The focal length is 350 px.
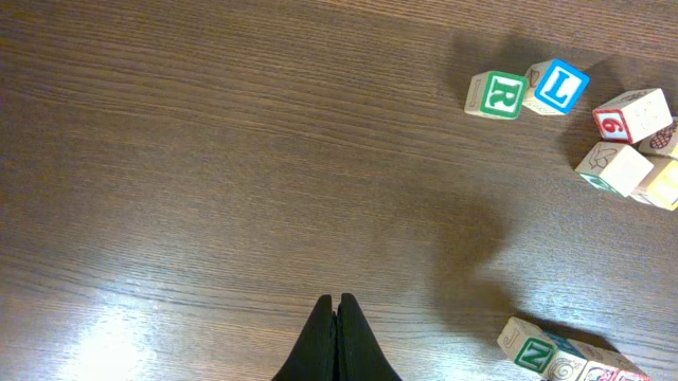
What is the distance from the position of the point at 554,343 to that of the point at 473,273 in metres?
0.088

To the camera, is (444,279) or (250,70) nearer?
(250,70)

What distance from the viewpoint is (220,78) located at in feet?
0.886

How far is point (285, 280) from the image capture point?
0.306 m

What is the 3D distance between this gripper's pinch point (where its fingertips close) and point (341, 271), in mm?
213

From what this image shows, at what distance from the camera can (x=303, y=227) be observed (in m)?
0.296

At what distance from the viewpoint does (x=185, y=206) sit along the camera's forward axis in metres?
0.291

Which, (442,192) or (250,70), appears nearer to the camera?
(250,70)

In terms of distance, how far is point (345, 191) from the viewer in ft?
0.953

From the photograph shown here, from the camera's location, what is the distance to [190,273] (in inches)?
11.94

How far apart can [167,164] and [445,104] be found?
0.762 feet

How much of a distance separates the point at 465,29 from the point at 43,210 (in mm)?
378

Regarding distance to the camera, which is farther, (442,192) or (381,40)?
(442,192)

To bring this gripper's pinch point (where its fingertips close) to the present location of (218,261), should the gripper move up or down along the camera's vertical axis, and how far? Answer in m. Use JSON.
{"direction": "down", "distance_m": 0.028}

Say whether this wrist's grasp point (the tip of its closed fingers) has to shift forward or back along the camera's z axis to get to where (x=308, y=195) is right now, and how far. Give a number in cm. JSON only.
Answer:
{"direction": "forward", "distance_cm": 19.5}

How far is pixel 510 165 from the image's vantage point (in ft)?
0.945

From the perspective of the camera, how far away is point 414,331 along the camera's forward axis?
0.319 meters

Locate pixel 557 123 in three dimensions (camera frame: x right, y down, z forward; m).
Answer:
(0.180, -0.056, 0.282)

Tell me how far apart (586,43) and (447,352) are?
0.955ft

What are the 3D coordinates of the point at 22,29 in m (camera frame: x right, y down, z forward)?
(-0.241, -0.124, 0.260)

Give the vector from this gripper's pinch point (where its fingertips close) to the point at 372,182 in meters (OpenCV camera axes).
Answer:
(0.028, -0.041, 0.194)

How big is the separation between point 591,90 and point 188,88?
32.5cm

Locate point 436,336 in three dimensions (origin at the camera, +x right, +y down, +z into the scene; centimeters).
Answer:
(9.1, 13.5, 32.0)

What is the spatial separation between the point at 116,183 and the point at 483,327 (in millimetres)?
350

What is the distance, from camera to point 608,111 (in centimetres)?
26.2
